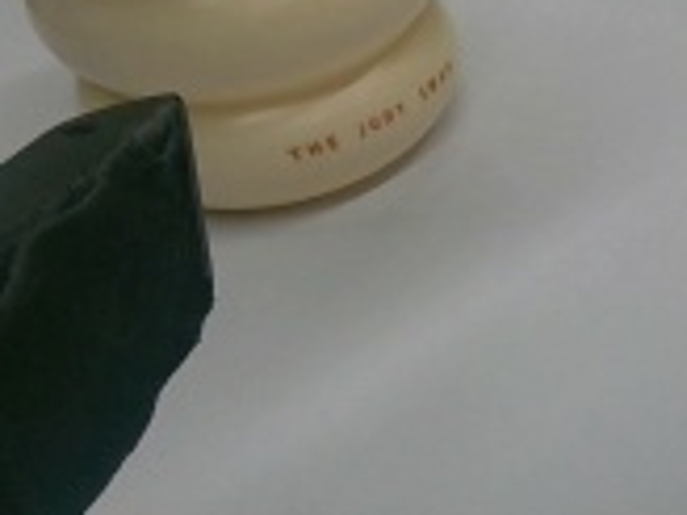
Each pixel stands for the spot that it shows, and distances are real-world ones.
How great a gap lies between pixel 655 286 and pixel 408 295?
0.056 metres

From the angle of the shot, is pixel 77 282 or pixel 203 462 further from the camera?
pixel 203 462

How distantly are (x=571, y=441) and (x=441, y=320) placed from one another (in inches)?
1.69

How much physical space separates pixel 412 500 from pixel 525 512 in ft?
0.069

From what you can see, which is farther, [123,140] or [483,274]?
[483,274]

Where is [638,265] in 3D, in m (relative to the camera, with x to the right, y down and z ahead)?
(0.067, 0.002, 0.202)

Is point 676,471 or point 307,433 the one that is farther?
point 307,433

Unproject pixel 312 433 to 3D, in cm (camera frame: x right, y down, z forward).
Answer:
(-0.5, 3.4, 18.8)

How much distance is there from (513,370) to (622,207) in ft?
0.187

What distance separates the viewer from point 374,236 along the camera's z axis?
228 mm

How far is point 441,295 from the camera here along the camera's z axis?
0.681 ft

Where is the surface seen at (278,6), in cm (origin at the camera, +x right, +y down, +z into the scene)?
(-1.4, -5.5, 20.2)

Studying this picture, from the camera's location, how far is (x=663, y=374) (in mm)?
177

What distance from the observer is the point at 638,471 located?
163 millimetres

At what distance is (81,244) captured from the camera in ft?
0.265

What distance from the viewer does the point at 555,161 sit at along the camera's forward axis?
236mm

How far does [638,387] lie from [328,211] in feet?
0.314

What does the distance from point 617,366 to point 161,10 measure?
0.403 ft

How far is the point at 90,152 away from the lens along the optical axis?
0.087m

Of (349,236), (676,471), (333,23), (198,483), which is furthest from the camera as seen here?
(349,236)

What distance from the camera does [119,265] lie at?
85mm

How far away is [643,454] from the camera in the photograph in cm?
16.5

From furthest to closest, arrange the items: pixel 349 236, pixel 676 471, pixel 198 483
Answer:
pixel 349 236
pixel 198 483
pixel 676 471
